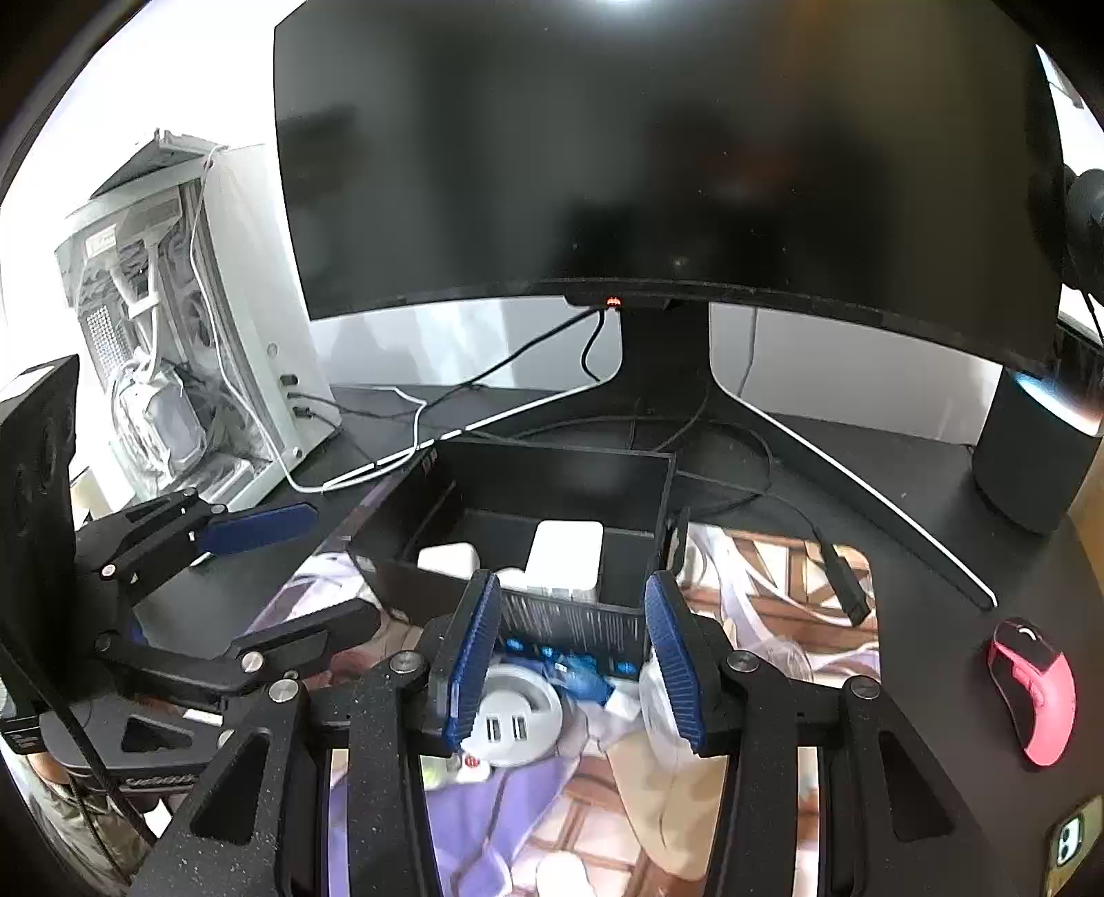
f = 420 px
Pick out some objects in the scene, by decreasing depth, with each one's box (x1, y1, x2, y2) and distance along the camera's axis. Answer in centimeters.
1. white cable: [188, 146, 428, 494]; 40.4 cm
2. black open box: [348, 438, 675, 678]; 32.7 cm
3. white power adapter: [417, 542, 480, 580]; 26.6 cm
4. white power adapter: [524, 520, 604, 603]; 26.2 cm
5. blue plastic object: [544, 655, 614, 705]; 20.4 cm
6. blue plastic object: [197, 502, 317, 556]; 13.9 cm
7. blue plastic object: [644, 573, 704, 751]; 8.1 cm
8. blue plastic object: [442, 574, 501, 751]; 7.8 cm

